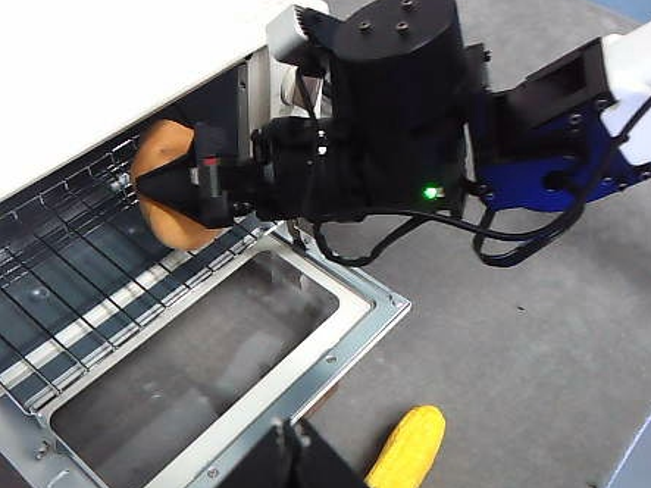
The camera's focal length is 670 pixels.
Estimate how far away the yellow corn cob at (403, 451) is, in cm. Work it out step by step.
True size ≈ 3.3 cm
Edge pixels: (387, 442), (429, 466)
Size in pixels = sqrt((429 - 387)^2 + (466 - 442)^2) = 48 px
Depth = focal length * true size / size in pixels = 670 * 3.3 / 48 = 46.1 cm
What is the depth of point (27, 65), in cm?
43.5
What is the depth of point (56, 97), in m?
0.415
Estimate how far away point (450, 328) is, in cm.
57.4
